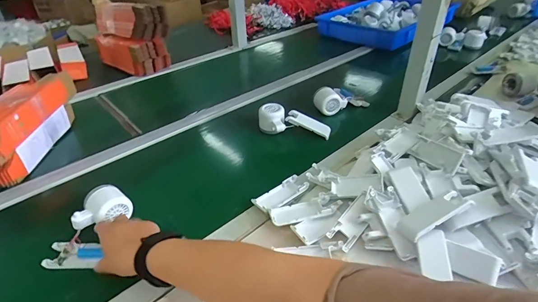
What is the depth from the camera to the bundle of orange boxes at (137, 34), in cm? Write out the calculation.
Opposite edges: (95, 40), (164, 40)
True span across the line of sight ≈ 21.6 cm
Span in pixels = 164 - 95 = 69 px
Focal length ≈ 330 px
Depth = focal length × true span / span in pixels = 330 × 21.6 / 69 = 103.3 cm
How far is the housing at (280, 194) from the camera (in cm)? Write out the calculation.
Opposite edges: (259, 208), (306, 181)
True span across the line of sight ≈ 9.8 cm
Span in pixels = √((306 - 259)² + (208 - 181)²) = 54 px
Depth = focal length × true span / span in pixels = 330 × 9.8 / 54 = 59.9 cm
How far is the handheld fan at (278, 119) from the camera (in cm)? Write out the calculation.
Opposite edges: (258, 121), (330, 128)
True span across the line of sight ≈ 16.7 cm
Span in pixels = √((330 - 258)² + (128 - 121)²) = 72 px
Depth = focal length × true span / span in pixels = 330 × 16.7 / 72 = 76.5 cm
